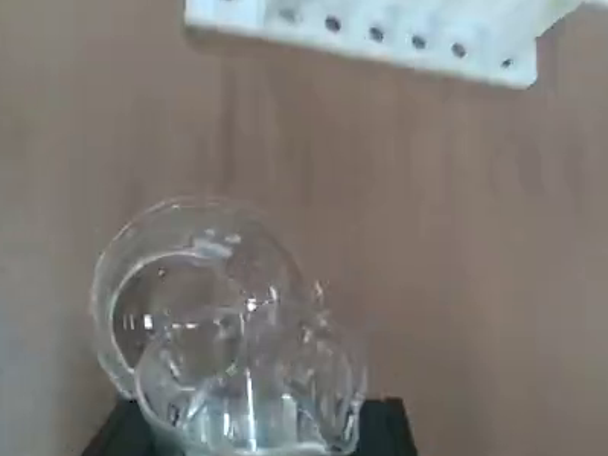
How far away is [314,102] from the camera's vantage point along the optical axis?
1.101 feet

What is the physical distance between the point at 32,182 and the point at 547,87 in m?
0.318

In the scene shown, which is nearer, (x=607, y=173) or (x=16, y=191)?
(x=16, y=191)

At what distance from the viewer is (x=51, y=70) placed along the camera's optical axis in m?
0.295

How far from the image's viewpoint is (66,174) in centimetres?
28.7

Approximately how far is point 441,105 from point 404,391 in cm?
17.1

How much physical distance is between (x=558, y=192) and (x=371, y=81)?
14.0 cm

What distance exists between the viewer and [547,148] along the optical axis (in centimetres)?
37.9

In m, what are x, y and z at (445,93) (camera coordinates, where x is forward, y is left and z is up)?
(0.364, -0.087, 0.082)

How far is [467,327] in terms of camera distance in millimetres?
337

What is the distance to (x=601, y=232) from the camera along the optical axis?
37.9cm

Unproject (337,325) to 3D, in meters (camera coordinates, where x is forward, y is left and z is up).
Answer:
(0.313, -0.018, -0.052)

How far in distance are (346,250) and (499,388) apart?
0.119 meters

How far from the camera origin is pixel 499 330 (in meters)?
0.343

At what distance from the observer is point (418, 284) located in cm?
33.3

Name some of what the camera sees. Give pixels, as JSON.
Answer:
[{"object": "beaker", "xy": [246, 403]}]

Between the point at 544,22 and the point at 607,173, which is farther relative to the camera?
the point at 607,173

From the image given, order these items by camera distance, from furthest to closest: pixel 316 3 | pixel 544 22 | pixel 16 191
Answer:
1. pixel 316 3
2. pixel 544 22
3. pixel 16 191
